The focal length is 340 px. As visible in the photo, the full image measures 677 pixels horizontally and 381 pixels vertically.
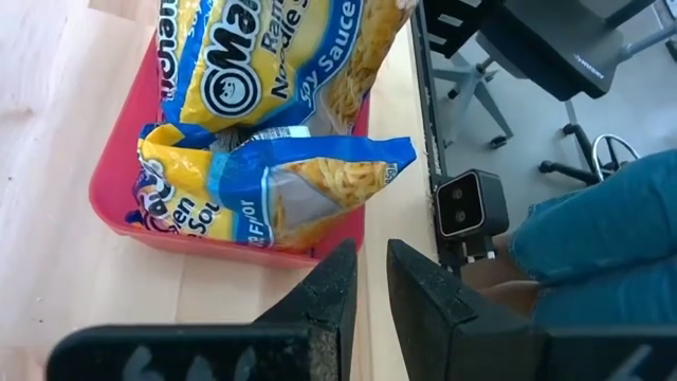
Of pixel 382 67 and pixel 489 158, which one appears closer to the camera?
pixel 382 67

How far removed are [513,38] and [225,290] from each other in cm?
121.0

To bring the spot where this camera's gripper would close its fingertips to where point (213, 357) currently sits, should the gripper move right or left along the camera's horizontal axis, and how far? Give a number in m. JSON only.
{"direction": "left", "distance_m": 0.023}

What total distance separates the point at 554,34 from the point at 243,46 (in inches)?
49.37

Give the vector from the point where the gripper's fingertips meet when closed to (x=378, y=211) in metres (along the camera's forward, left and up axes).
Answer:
(0.161, -0.019, 0.005)

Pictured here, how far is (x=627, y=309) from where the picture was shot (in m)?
0.561

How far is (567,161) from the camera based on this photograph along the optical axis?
1849 millimetres

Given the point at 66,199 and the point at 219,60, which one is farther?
the point at 66,199

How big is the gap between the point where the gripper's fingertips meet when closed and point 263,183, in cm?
4.8

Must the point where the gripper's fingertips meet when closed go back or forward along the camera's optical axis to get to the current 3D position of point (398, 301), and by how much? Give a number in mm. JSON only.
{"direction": "back", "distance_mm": 20}

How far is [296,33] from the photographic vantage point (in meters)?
0.154

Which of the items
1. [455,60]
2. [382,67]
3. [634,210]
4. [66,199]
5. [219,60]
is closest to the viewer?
[219,60]

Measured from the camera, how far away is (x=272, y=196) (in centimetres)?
12.9

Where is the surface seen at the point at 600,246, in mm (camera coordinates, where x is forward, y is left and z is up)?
(621, -474, -96)

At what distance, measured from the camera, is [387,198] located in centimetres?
27.9

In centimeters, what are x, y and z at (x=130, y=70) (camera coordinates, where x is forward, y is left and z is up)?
(23.1, 14.4, 8.4)

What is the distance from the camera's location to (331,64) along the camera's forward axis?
172mm

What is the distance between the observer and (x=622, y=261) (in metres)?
0.597

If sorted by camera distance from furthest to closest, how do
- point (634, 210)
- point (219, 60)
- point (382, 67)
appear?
point (634, 210), point (382, 67), point (219, 60)

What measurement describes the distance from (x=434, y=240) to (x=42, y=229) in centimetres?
25.8

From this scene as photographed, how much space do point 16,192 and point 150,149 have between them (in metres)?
0.132

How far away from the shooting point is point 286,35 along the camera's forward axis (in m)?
0.150

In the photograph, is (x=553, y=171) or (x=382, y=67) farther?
(x=553, y=171)

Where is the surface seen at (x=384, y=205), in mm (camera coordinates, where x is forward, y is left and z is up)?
(275, -34, -10)

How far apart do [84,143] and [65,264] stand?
7.2 centimetres

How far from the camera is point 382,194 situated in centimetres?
27.8

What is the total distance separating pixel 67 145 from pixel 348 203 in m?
0.180
